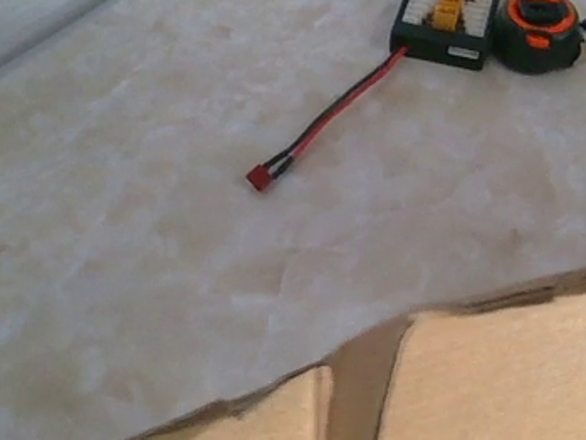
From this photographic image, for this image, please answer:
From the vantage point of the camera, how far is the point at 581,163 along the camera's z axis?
408mm

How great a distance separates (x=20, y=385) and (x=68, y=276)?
2.60 inches

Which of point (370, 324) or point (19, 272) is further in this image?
point (19, 272)

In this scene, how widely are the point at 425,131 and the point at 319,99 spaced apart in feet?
0.245

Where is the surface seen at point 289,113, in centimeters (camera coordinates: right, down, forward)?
(-0.2, -7.0, 44.4)

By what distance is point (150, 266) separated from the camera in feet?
1.256

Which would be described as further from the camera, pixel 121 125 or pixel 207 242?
pixel 121 125

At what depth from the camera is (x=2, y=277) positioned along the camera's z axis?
384 mm

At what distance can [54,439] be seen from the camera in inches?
12.92

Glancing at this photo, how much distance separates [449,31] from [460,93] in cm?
4.5

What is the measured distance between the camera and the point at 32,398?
0.341 meters

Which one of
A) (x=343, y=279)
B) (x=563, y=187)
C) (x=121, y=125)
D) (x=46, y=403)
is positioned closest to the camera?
(x=46, y=403)

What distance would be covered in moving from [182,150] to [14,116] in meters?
0.120

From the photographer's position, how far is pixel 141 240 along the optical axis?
1.290 feet

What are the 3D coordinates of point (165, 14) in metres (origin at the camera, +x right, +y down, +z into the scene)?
(-0.094, -0.152, 0.508)

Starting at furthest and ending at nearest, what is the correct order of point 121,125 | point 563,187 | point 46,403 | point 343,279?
point 121,125
point 563,187
point 343,279
point 46,403

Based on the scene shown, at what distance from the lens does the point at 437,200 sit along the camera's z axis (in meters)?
0.398

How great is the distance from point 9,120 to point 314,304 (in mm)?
247

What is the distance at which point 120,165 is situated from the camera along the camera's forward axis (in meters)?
0.427

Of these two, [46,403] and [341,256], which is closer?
[46,403]

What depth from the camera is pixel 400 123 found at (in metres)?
0.435

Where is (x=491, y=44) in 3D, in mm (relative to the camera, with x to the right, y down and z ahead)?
(137, -121, 457)

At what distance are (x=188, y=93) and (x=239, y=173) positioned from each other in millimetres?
80
